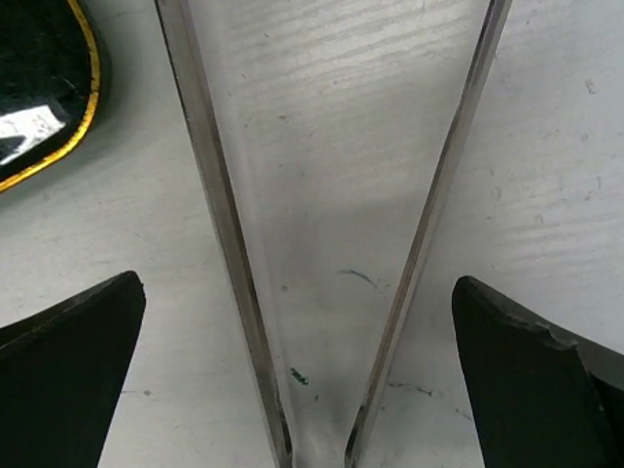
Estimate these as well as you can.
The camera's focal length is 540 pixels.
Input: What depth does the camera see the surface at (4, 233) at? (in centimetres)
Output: about 20.2 centimetres
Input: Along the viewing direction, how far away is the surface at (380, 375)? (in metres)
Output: about 0.192 metres
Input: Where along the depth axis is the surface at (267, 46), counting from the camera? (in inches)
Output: about 6.6 inches
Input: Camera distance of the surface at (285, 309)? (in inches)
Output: about 7.5 inches
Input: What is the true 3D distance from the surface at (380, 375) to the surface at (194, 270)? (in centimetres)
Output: about 7.6 centimetres
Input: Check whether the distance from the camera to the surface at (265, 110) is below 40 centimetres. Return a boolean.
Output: true
